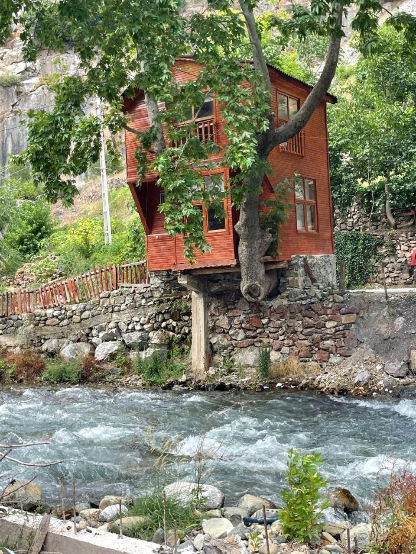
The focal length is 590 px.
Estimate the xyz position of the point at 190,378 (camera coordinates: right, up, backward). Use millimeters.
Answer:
(-490, -2919, -16781)

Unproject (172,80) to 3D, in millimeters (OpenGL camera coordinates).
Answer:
(-833, 4644, -13836)

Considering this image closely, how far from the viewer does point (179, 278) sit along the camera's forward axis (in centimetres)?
1728

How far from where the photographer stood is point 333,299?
53.3 feet

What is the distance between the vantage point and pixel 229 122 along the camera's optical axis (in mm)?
13164

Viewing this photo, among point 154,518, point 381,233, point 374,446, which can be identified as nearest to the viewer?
point 154,518

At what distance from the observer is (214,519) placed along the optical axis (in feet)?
18.8

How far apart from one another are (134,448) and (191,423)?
6.86 feet

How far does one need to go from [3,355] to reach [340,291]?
11703 millimetres

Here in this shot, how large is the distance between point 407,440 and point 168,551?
6.99m

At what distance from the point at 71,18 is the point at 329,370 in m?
10.8

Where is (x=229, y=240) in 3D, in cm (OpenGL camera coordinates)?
(60, 100, -1622)

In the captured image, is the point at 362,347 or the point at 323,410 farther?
the point at 362,347

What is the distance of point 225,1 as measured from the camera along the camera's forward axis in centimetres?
1384

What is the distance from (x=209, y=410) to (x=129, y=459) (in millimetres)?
3992

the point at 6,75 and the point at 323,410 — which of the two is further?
the point at 6,75

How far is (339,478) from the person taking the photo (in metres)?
8.45

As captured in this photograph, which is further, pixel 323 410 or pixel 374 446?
pixel 323 410

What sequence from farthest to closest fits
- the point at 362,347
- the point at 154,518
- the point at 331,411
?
the point at 362,347
the point at 331,411
the point at 154,518

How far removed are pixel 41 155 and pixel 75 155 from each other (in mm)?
845

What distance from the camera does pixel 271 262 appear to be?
1641 centimetres

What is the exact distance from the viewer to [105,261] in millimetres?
26094

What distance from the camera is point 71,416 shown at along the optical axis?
1312 cm
